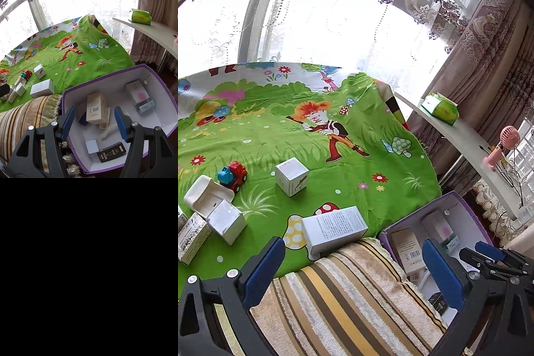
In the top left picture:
<question>Distance of the small white cube seen at (92,146) from the lens? A rough figure will do.</question>
<answer>8 in</answer>
<question>Tell me the distance from the camera to the spot at (61,94). A rough figure will do.</question>
<answer>10 in</answer>
<question>Distance from camera: which is greater, the small blue-lettered box seen at (146,107) or the black box seen at (111,152)?</question>
<answer>The small blue-lettered box</answer>
<question>From the camera's viewpoint, is the purple bin seen at (166,87) closer in than the spot at (123,109)?</question>
<answer>Yes</answer>
<question>Check whether the beige carton seen at (96,108) lies at a greater depth than the spot at (72,24).</question>
<answer>No</answer>
